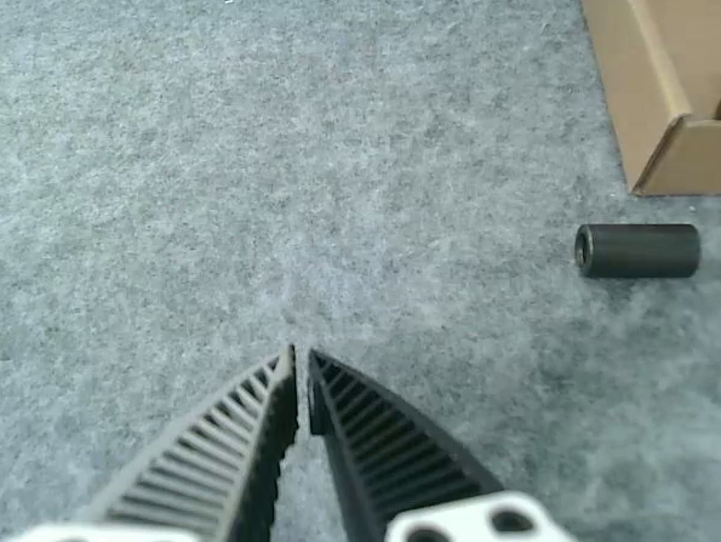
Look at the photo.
In this image, which is closer: pixel (6, 497) or pixel (487, 153)?
pixel (6, 497)

What is the true 3D distance from pixel (6, 497) to pixel (487, 153)?
220 mm

How far off is pixel (640, 401) from whoever took this picture?
179 mm

What's the camera depth reading for pixel (136, 56)?
278 mm

Range to pixel (310, 123)?
246 mm

If I'm looking through this camera, how far away is pixel (122, 205)?
236 mm

distance from camera to pixel (276, 244)?
218 mm

